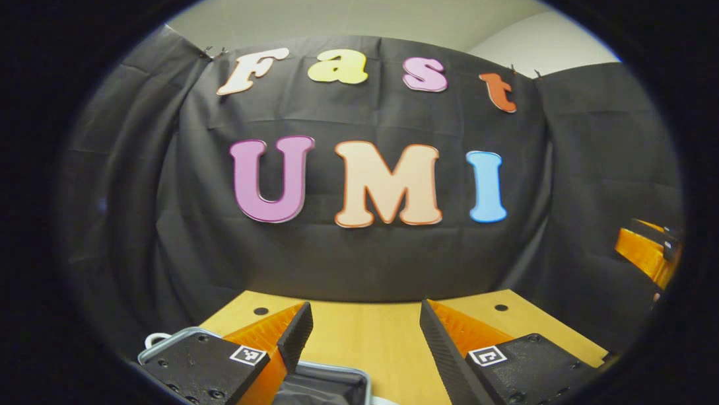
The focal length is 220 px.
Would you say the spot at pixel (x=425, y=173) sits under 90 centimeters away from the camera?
yep

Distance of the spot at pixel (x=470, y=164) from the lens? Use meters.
Roughly 0.660 meters from the viewpoint.

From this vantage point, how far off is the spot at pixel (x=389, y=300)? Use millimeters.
Somewhere near 665 millimeters.

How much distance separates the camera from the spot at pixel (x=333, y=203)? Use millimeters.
It's roughly 644 millimeters from the lens.

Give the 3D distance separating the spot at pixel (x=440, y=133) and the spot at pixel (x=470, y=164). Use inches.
I get 6.4 inches.

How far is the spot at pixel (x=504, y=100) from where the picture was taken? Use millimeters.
It's 674 millimeters away.

